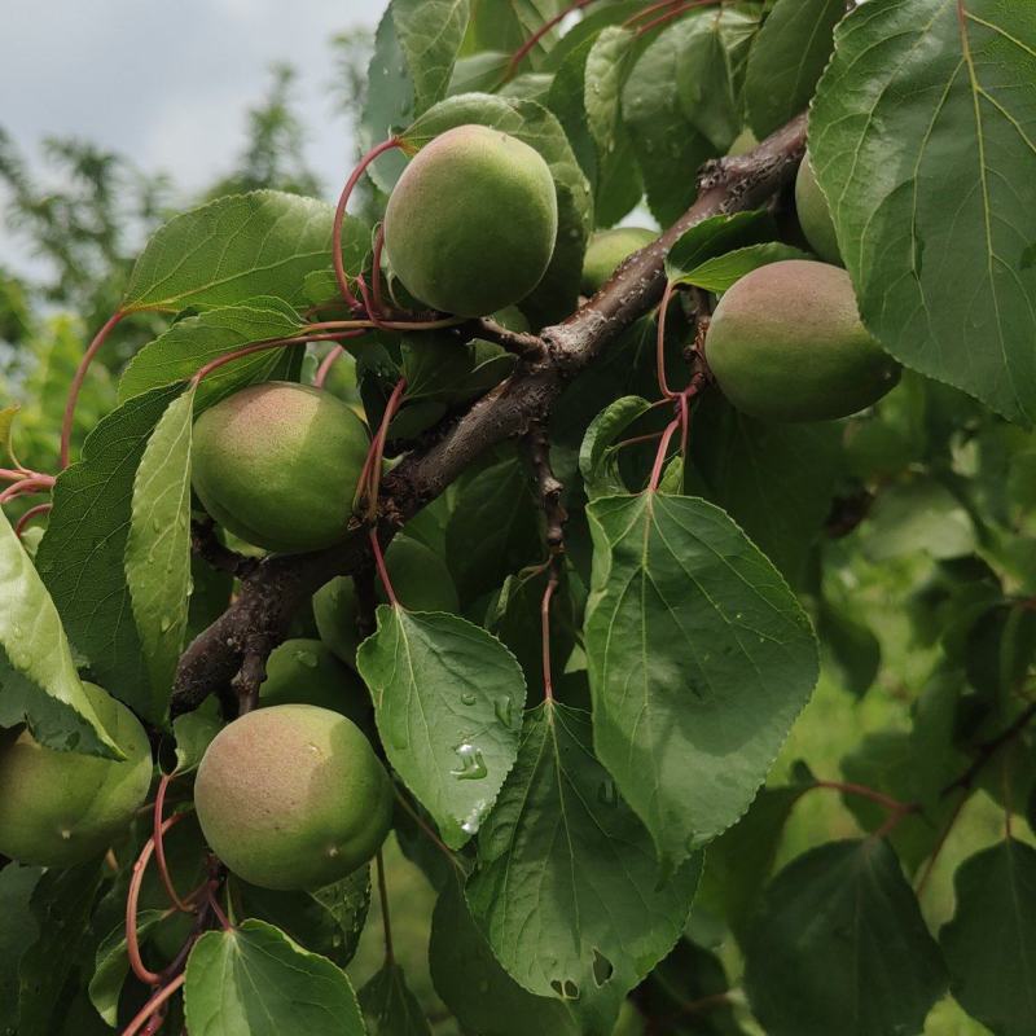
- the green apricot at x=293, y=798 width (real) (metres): 0.039
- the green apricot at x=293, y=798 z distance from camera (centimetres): 34.4
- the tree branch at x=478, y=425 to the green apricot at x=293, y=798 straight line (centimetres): 9.3
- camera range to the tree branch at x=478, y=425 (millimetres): 389
